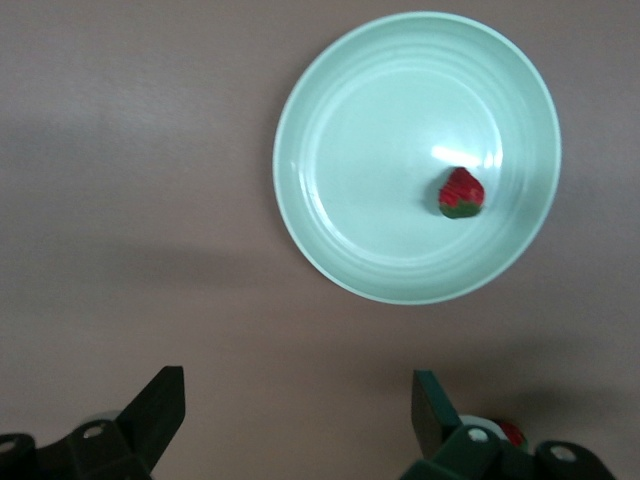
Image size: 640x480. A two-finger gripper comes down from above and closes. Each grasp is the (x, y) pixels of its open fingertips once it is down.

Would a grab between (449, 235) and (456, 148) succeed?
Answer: Yes

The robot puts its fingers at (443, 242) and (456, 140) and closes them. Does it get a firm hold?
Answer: Yes

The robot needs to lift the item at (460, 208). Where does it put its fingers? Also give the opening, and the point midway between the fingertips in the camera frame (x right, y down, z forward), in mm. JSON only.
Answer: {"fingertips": [[420, 192], [487, 191]], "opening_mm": 50, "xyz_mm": [96, -38, 283]}

